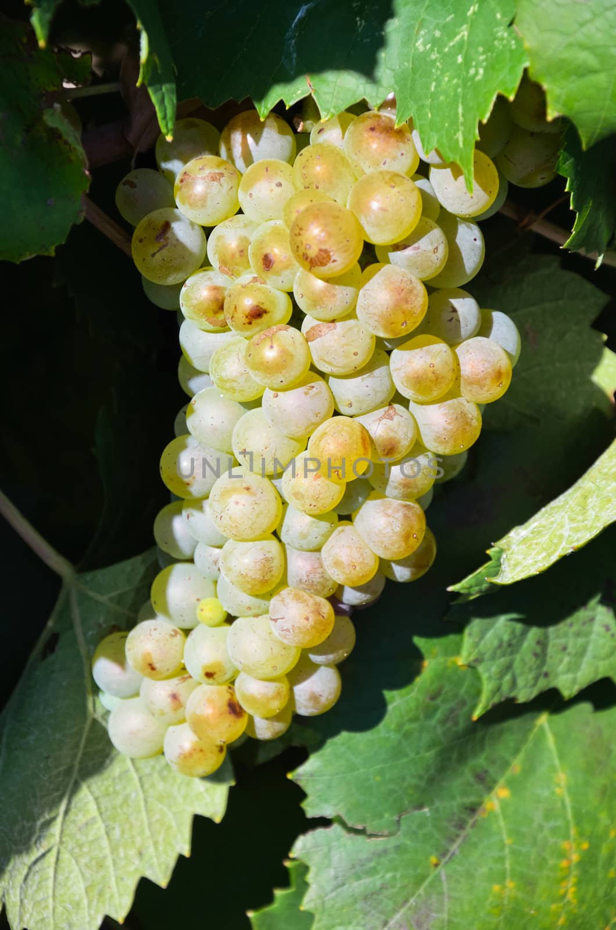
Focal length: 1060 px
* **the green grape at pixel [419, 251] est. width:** 1.6 cm
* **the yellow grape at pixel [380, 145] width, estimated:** 1.8 cm
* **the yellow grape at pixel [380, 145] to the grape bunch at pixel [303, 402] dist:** 6.0 cm
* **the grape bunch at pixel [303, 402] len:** 16.9 cm
